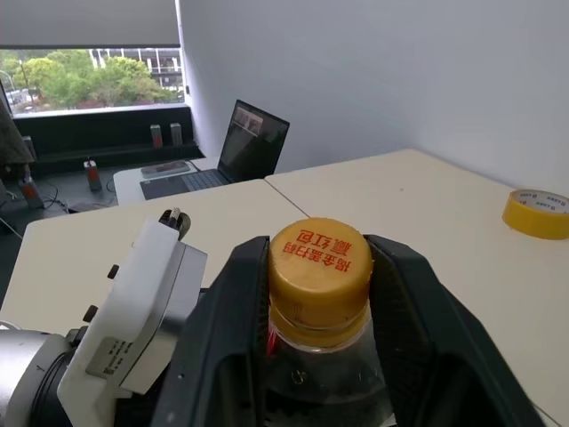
Query: Quick one: depth of the yellow cap at column 319, row 262?
Result: Looks like 85 mm.
Query: is point column 150, row 254 closer than 190 mm to the camera
Result: yes
Query: Work out how far point column 558, row 238 is from the camera's viewpoint.
Result: Its depth is about 457 mm.
